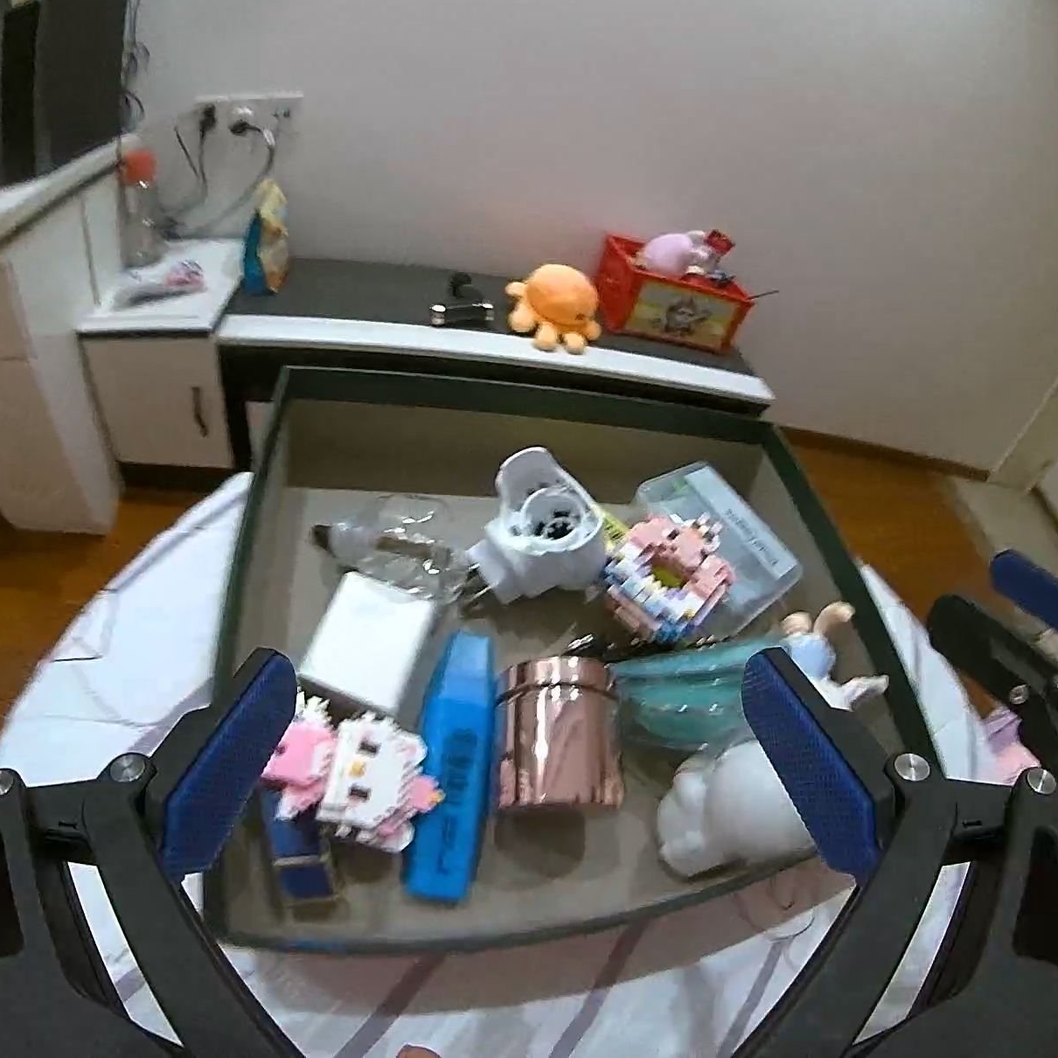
The orange plush toy — how wide is it in reality? (in mm) A rough figure will do. Tell me briefly.

In reality, the orange plush toy is 168mm wide.

